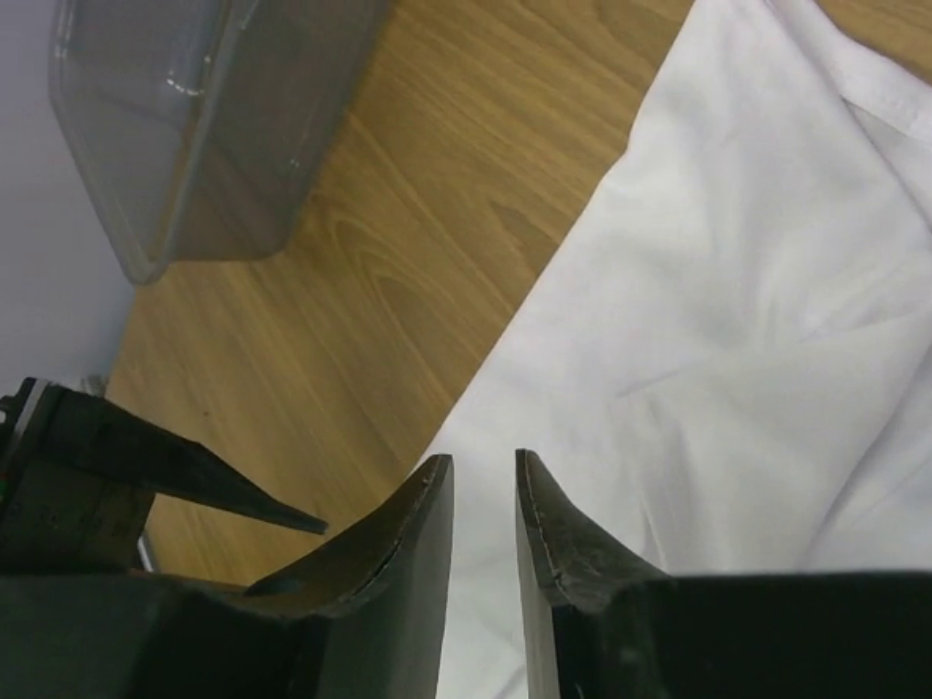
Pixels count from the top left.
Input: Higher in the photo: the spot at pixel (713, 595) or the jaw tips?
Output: The jaw tips
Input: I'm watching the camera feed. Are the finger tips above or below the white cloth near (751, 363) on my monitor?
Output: Below
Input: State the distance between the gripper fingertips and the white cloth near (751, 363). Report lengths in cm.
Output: Approximately 11.4 centimeters
